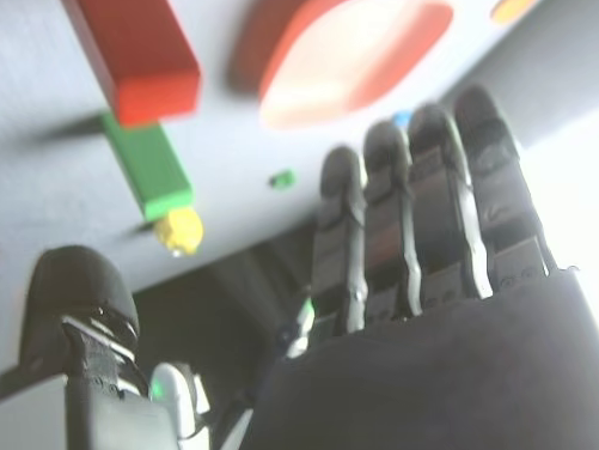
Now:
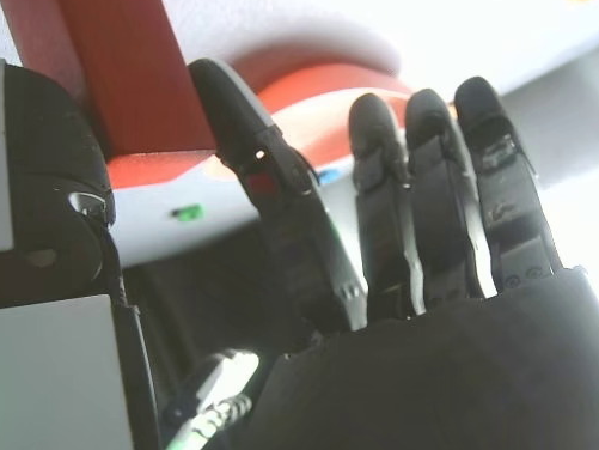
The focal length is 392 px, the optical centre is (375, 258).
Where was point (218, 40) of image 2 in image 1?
out of view
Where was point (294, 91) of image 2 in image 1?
[311, 16]
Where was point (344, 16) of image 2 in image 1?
out of view
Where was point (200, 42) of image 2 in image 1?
out of view
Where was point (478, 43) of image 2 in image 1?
out of view
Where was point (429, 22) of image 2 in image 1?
out of view
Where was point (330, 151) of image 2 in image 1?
[382, 83]
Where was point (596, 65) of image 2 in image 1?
out of view
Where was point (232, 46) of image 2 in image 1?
out of view
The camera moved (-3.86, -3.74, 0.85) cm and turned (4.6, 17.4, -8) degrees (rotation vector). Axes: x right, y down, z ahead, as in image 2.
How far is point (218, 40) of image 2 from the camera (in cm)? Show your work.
In image 1: out of view, so can't triangulate
Depth by eye: about 15.8 cm
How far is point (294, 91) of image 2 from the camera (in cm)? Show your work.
In image 1: (311, 16)
Lens distortion: small
Corrected for the turn = (311, 16) rotated by (-4.6, -17.4, 8) degrees = (220, 24)
Parallax in x = 220 - 294 = -74 px
Pixels from centre = 220 - 375 = -155 px
Depth = (focal length * move right - pixels from centre * move ahead) / parallax = (392 * (-3.86) - (-155) * 0.85) / (-74) = (-1513.12 - (-131.75)) / (-74) = -1381.37 / (-74) = 18.7 cm
